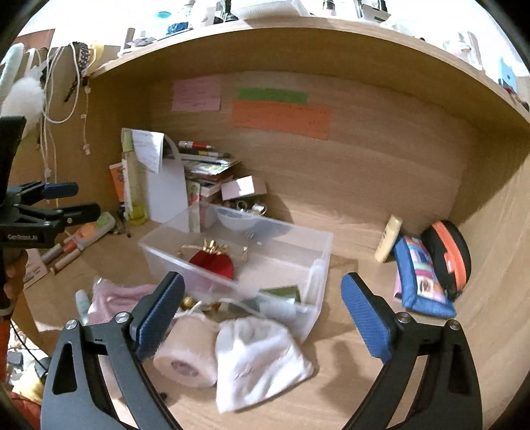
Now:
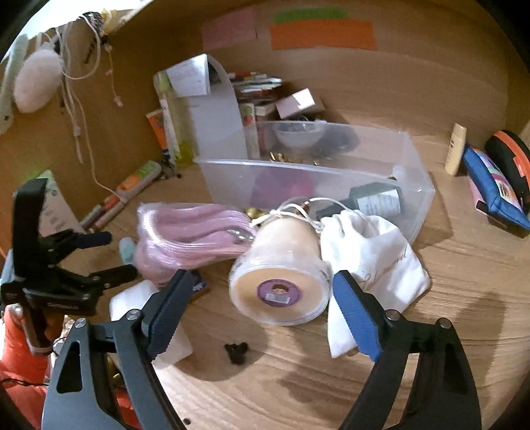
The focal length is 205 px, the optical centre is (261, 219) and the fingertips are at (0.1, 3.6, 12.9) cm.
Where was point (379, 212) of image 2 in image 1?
[276, 315]
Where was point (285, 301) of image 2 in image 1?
[187, 374]
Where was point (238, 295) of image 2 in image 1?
[158, 365]
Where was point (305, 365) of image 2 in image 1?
[203, 413]
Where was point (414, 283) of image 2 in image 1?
[293, 374]
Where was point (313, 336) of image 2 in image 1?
[210, 396]
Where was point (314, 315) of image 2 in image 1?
[209, 385]
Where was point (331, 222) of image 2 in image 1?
[226, 327]
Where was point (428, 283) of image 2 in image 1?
[311, 371]
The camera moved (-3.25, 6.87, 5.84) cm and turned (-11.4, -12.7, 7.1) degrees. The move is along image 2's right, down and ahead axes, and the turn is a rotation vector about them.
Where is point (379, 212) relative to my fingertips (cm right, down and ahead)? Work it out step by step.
In image 1: (276, 315)
Lens distortion: too large to triangulate
Depth ≈ 16.6 cm
Right of the camera ≈ 10.8 cm
Down from the camera ≈ -0.6 cm
Offset = (right, down, depth) − fingertips = (10.8, -0.6, 16.6) − (0.1, 3.6, 12.9) = (10.7, -4.2, 3.7) cm
Between the fingers? no
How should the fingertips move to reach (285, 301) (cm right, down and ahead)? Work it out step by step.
In image 1: (187, 374)
Lens distortion: too large to triangulate
Depth ≈ 12.5 cm
Right of the camera ≈ 1.5 cm
Down from the camera ≈ 5.3 cm
Offset = (right, down, depth) − fingertips = (1.5, 5.3, 12.5) − (0.1, 3.6, 12.9) = (1.4, 1.7, -0.4) cm
Between the fingers? maybe
